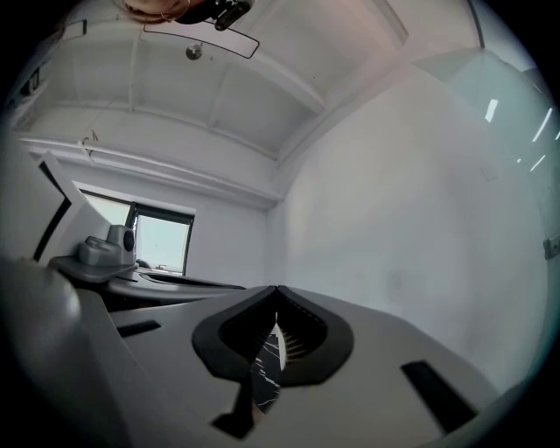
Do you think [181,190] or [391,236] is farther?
[181,190]

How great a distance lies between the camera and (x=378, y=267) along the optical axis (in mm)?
702

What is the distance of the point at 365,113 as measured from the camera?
0.882 metres

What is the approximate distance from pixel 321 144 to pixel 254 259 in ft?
5.489

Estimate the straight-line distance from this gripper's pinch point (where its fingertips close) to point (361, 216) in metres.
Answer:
0.961

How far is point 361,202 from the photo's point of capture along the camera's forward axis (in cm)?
87.6

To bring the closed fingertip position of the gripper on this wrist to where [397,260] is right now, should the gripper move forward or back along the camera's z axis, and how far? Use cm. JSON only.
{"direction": "forward", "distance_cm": 50.8}

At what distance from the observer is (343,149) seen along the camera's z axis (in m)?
1.064

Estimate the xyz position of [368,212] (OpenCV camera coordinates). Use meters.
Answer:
(0.617, -0.068, 0.823)

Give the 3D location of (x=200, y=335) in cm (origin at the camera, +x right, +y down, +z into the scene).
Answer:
(-3.8, 5.4, 4.5)

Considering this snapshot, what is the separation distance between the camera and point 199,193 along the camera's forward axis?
5.204 ft

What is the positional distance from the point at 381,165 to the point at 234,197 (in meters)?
1.612

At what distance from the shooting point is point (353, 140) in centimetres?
98.5

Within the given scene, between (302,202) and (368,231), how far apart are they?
0.774 m

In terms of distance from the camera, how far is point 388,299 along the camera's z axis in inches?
23.44

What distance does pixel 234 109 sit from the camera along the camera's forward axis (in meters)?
1.618

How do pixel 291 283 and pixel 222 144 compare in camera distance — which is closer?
pixel 291 283

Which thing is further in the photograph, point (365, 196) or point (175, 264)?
point (175, 264)

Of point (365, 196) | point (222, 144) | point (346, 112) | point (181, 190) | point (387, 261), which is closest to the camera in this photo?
point (387, 261)

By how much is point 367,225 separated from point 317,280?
2.043 ft

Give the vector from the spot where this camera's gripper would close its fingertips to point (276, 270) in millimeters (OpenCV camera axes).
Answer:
(-46, 559, 1490)

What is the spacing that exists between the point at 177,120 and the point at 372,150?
2.695 m

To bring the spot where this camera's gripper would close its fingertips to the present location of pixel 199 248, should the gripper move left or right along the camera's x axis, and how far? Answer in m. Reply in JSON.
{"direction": "left", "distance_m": 0.965}

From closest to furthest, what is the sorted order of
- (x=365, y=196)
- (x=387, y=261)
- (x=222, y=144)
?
(x=387, y=261) → (x=365, y=196) → (x=222, y=144)

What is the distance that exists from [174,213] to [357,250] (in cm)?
216.0

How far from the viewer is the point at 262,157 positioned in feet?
7.411

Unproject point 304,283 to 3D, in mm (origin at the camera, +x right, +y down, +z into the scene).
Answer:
(234, 583, 1185)
